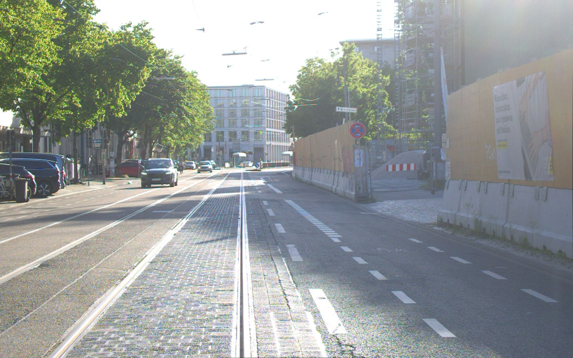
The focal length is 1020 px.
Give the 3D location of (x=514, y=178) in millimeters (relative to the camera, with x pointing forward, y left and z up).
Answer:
(18768, -4211, -60)

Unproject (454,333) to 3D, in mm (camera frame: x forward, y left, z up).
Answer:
(8688, -1448, -1332)

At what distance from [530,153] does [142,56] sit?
1318 inches

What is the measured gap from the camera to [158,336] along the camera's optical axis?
8.67 m

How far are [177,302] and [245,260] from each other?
4.31 m

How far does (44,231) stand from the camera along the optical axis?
20.8 metres

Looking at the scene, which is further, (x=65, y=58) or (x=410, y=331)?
(x=65, y=58)

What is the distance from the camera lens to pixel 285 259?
14.8 m

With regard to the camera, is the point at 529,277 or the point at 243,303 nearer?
the point at 243,303

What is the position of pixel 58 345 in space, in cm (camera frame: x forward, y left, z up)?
(832, 184, -137)

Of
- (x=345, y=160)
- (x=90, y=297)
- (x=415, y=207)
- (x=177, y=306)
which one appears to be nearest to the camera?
(x=177, y=306)

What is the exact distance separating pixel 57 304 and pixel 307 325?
3022mm

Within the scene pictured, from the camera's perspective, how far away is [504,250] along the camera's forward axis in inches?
654

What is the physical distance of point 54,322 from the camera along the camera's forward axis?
9.45 meters

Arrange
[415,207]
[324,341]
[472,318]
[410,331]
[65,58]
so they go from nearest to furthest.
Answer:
[324,341], [410,331], [472,318], [415,207], [65,58]

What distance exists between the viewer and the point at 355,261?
568 inches

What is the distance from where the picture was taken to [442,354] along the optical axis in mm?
7770

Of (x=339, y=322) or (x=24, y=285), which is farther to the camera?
(x=24, y=285)

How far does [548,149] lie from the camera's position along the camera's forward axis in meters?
16.5

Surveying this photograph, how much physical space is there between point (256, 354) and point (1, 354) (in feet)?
6.56

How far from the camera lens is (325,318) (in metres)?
9.49

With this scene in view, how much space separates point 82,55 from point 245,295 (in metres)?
37.6

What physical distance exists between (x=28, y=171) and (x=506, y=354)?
114ft
